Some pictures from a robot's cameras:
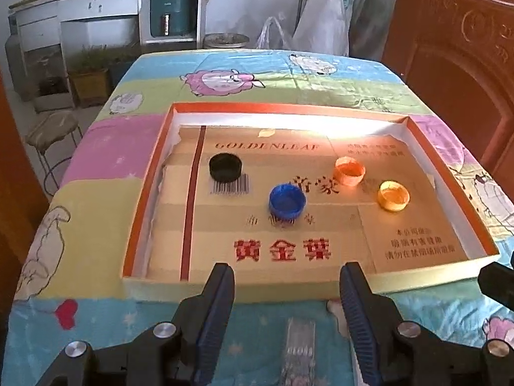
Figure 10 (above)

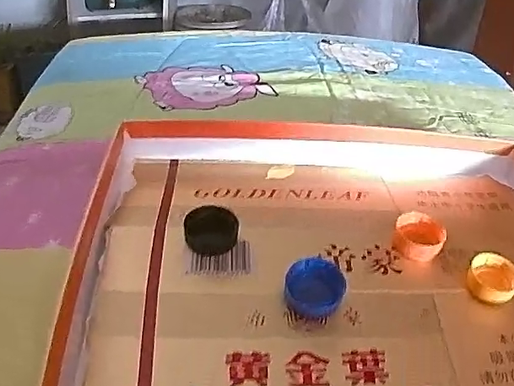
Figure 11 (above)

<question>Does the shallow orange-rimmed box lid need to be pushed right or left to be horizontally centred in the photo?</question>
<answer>right</answer>
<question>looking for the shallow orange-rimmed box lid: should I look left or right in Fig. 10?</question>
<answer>left</answer>
